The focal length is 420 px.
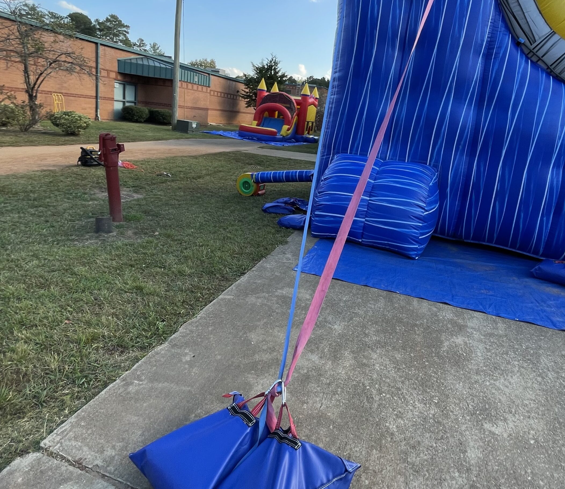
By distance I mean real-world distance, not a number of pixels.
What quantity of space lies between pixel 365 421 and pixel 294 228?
3.37 metres

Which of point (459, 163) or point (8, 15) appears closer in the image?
point (459, 163)

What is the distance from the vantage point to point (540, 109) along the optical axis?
14.2 feet

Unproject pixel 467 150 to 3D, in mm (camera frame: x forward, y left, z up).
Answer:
(4792, -2117, 1066)

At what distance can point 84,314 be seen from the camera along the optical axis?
274 cm

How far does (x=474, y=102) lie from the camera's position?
15.4 ft

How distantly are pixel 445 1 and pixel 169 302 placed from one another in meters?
4.32

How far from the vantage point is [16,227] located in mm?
4293

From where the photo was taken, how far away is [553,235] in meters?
4.38

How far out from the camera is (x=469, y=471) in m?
1.80

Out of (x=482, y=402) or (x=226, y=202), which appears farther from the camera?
(x=226, y=202)

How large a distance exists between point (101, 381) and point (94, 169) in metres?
6.39

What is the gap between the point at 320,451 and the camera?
60.6 inches

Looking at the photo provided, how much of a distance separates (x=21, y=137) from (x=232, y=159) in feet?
17.8

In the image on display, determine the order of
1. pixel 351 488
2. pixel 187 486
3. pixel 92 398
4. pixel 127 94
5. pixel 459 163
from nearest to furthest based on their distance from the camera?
pixel 187 486, pixel 351 488, pixel 92 398, pixel 459 163, pixel 127 94

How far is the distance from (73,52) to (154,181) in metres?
9.29

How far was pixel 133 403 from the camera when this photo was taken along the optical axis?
203 cm

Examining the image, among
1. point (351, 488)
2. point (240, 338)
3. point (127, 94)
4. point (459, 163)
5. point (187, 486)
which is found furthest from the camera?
point (127, 94)

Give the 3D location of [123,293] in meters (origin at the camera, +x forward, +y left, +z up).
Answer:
(3.08, 1.13, -0.35)

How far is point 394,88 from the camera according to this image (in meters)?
5.05

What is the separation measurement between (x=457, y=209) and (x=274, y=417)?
4.01 meters

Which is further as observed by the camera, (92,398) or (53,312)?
(53,312)

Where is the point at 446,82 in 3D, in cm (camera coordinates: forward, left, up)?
(477, -185, 182)
